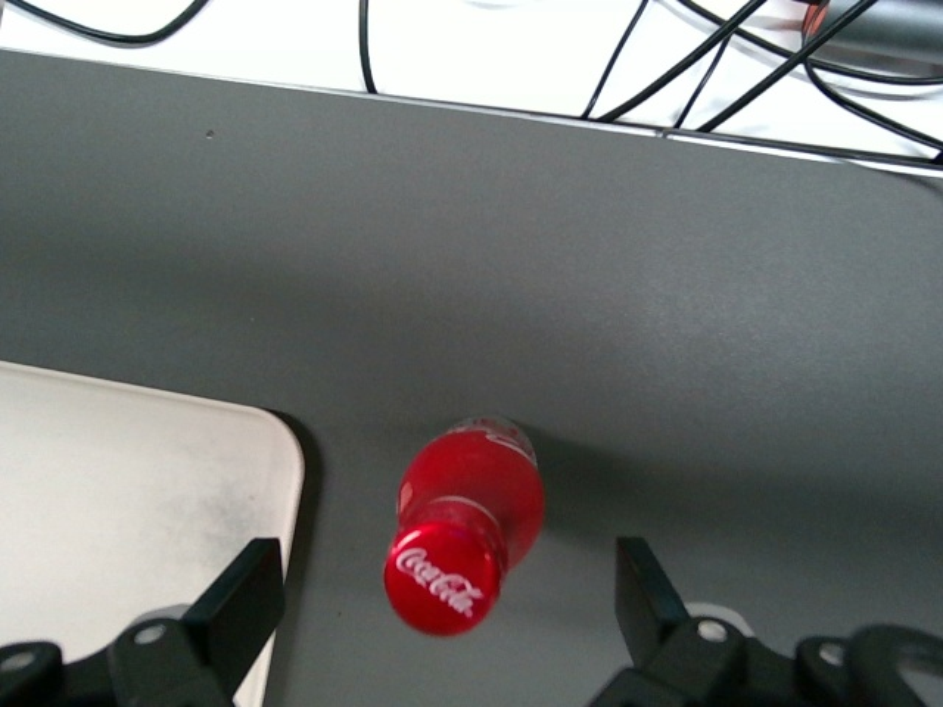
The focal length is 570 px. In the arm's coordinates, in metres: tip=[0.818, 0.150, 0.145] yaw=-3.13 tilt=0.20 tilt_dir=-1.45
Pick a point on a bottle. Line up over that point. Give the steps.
Bottle: at (467, 507)
Spot straight below the gripper: (442, 549)
Offset right in the picture ≈ 0.009 m
Offset up in the picture ≈ 0.016 m
Picture right, in the arm's axes = (cos(yaw), sin(yaw)) = (cos(-3.13), sin(-3.13)) = (-1.000, -0.012)
Picture up, in the arm's axes = (-sin(yaw), cos(yaw)) = (0.012, -1.000)
Move = offset right × picture right + offset up × picture up = 0.009 × (-1.000, -0.012) + 0.016 × (0.012, -1.000) = (-0.009, -0.016) m
New position = tip + move = (0.818, 0.150) + (-0.009, -0.016) = (0.809, 0.134) m
Distance to move = √((-0.009)² + (-0.016)²) = 0.018 m
Already lined up (within 0.02 m)? 0.018 < 0.02, so yes
